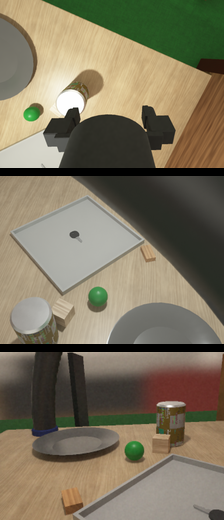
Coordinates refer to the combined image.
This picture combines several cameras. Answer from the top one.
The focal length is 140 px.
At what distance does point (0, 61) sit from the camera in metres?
0.42

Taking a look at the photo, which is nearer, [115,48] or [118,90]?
[115,48]

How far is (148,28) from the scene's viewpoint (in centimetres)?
124.1

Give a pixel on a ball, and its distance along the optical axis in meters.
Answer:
[31, 113], 0.424 meters

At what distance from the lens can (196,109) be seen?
49.4 centimetres

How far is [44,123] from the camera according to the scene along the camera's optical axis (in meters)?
0.48

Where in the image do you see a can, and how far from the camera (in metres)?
(72, 98), 0.353 metres

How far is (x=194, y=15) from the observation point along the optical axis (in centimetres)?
124.4

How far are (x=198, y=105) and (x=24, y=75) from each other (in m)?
0.58

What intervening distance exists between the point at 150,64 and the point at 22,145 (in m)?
0.51

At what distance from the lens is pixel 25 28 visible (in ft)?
1.36

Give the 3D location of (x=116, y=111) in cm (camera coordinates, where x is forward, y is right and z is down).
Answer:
(48.6, 1.7, 9.4)

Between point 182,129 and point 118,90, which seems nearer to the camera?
point 118,90

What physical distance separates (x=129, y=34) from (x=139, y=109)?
0.91 metres

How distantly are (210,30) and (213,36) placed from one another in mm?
57

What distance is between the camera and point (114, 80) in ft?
1.52

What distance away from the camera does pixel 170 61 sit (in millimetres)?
464

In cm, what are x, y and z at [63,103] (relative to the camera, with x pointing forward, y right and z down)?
(35.4, -11.8, 4.9)
